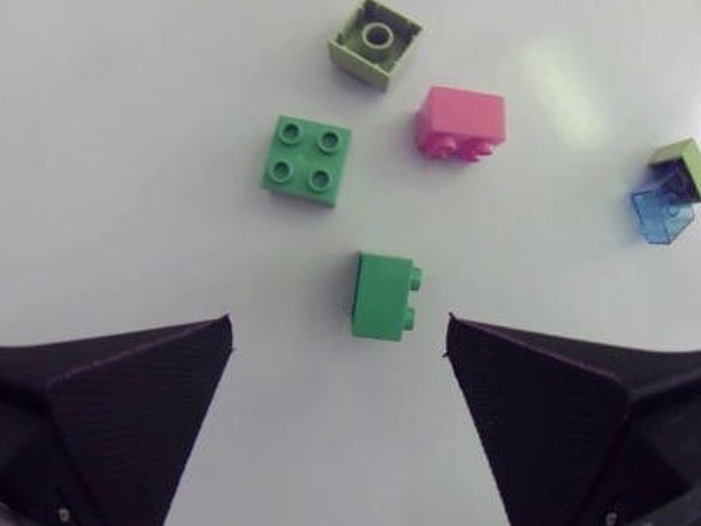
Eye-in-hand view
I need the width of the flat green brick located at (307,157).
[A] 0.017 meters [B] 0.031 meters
B
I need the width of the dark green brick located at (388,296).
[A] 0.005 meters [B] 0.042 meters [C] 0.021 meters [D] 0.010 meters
C
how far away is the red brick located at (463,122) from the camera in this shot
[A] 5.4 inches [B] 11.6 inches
A
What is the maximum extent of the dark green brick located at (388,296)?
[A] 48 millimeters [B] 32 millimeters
B
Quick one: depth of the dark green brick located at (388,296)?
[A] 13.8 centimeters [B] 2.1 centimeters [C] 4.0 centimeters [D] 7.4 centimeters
A
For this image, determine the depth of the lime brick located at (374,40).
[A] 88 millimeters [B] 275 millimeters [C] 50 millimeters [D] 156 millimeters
D
